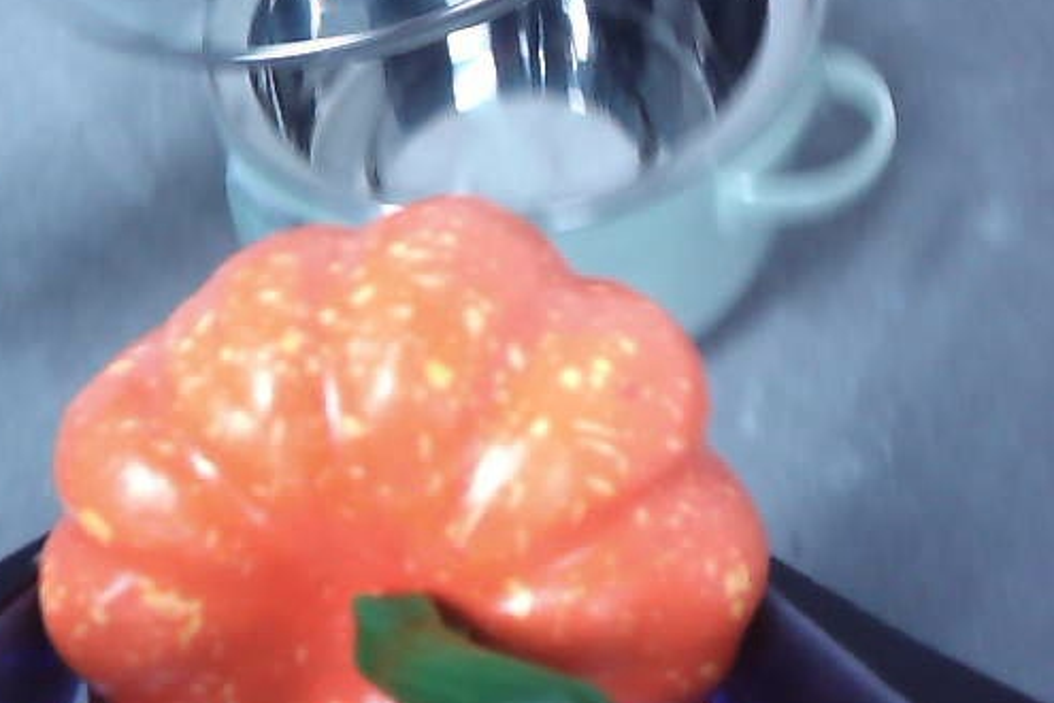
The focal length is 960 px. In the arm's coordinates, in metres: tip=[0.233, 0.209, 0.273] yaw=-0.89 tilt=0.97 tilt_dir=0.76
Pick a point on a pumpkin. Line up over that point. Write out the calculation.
Pumpkin: at (409, 540)
Going straight down, the gripper lands at: (392, 542)
Gap right in the image ≈ 0.007 m
Gap up in the image ≈ -0.020 m
Image right, in the arm's axes = (cos(yaw), sin(yaw)) = (cos(-0.89), sin(-0.89)) = (0.629, -0.777)
Image up, in the arm's axes = (-sin(yaw), cos(yaw)) = (0.777, 0.629)
Move = gap right × image right + gap up × image up = 0.007 × (0.629, -0.777) + (-0.020) × (0.777, 0.629) = (-0.011, -0.018) m
Goal = tip + move = (0.233, 0.209) + (-0.011, -0.018) = (0.222, 0.191) m
Distance to move = √((-0.011)² + (-0.018)²) = 0.021 m
Already lined up (within 0.02 m)? 0.021 ≥ 0.02, so no
